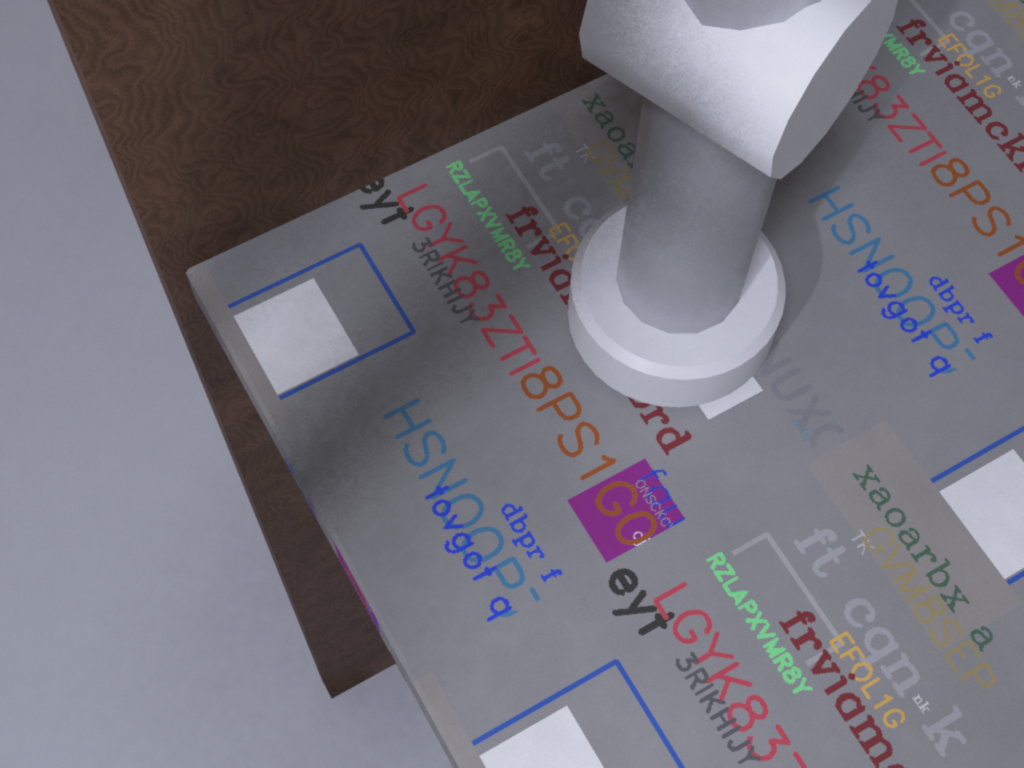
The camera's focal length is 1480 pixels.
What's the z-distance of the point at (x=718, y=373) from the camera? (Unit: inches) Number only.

24.1

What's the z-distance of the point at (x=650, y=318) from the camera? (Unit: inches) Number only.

24.1

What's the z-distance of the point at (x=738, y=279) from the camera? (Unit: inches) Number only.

23.3

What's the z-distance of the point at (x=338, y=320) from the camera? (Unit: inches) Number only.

25.8

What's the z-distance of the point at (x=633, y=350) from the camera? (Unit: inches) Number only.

24.1

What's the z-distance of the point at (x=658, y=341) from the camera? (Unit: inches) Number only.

24.1

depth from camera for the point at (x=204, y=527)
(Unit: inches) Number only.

56.2

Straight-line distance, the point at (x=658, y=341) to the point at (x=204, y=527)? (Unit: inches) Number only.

35.6

